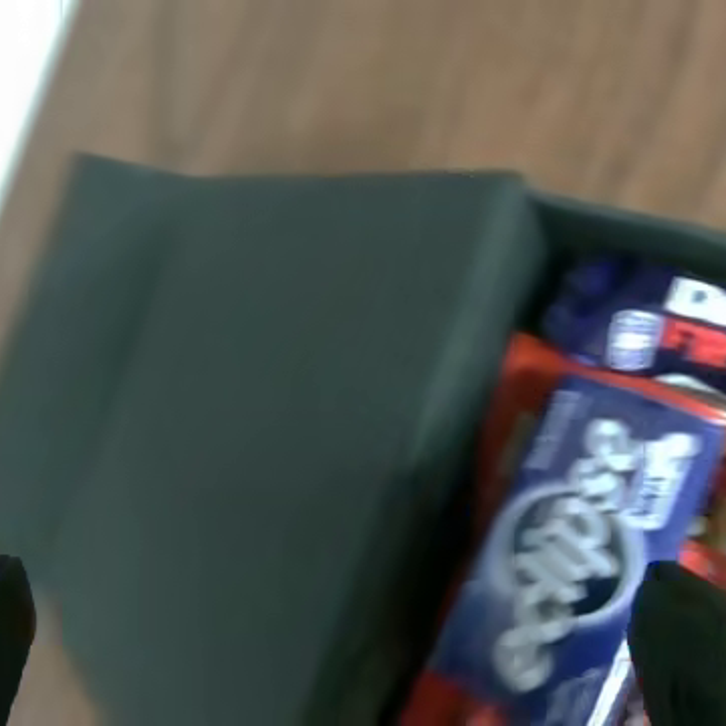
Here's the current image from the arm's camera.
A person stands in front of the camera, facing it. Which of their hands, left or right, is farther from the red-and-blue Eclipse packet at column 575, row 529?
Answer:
right
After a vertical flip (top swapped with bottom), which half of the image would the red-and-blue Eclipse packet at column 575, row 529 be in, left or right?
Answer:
right
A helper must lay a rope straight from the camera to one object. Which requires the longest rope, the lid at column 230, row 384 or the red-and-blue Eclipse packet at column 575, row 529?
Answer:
the lid
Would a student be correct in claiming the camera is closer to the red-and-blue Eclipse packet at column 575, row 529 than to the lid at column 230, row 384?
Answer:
yes
